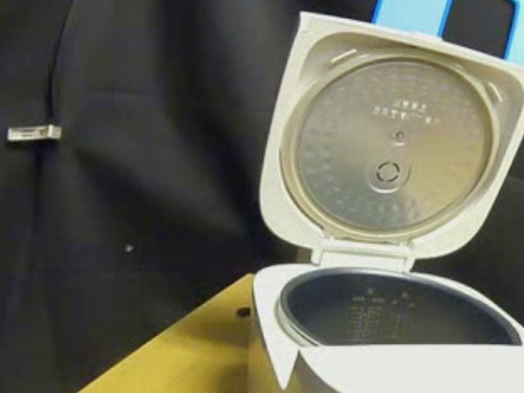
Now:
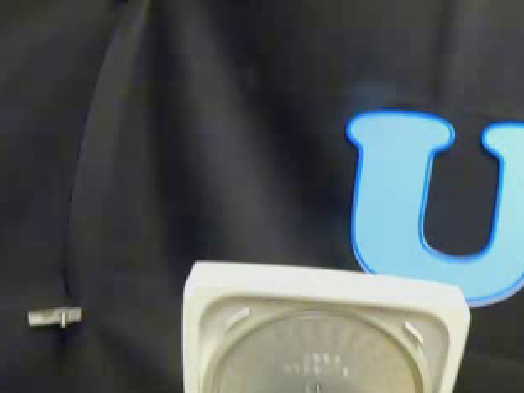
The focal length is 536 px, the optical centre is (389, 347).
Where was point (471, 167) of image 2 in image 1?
[488, 7]
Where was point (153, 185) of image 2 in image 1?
[157, 7]
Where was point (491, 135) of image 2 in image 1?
out of view
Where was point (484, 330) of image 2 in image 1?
hidden
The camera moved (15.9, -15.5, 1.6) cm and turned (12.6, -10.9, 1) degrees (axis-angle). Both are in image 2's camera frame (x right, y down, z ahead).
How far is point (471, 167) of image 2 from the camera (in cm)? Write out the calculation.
In image 1: (488, 7)
Lens distortion: too large to triangulate
Estimated depth: about 72.8 cm
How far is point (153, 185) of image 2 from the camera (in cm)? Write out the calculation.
In image 1: (157, 7)
Lens distortion: too large to triangulate
Estimated depth: about 84.5 cm
